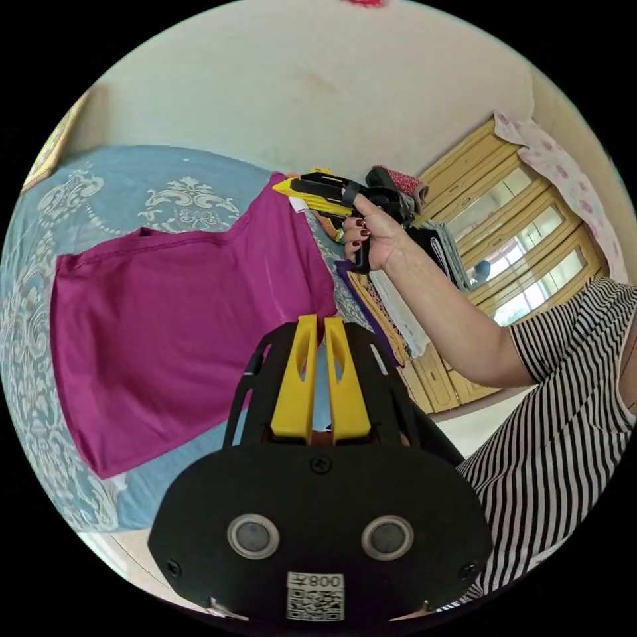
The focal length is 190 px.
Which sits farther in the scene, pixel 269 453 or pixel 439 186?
pixel 439 186

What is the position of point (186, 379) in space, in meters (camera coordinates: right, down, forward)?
(-0.210, 0.086, 0.239)

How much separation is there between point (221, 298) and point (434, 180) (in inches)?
83.73

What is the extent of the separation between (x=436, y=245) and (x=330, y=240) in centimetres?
63.6

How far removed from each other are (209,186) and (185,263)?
421 mm

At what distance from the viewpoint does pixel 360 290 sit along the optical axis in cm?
69.9

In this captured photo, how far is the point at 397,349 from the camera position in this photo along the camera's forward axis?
0.64m

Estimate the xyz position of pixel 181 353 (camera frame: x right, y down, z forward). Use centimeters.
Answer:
(-22.7, 4.8, 25.0)

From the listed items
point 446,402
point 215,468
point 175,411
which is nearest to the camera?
point 215,468

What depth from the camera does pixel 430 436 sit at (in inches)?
15.28

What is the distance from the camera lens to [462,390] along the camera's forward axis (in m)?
1.52

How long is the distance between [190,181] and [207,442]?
0.77 m

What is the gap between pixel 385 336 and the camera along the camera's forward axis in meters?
0.66

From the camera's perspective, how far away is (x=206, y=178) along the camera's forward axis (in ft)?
1.61

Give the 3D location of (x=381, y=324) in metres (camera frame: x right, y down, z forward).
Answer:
(0.221, -0.002, 0.664)

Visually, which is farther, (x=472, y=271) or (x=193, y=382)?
(x=472, y=271)

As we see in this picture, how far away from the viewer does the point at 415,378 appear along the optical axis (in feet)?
6.36

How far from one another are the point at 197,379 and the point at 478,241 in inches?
82.75

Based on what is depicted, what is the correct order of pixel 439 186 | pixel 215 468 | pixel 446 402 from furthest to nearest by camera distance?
1. pixel 446 402
2. pixel 439 186
3. pixel 215 468

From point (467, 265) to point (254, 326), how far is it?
1892mm

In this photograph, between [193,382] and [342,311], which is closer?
[193,382]

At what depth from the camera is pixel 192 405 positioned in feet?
0.74

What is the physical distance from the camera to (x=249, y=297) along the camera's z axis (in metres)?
0.38
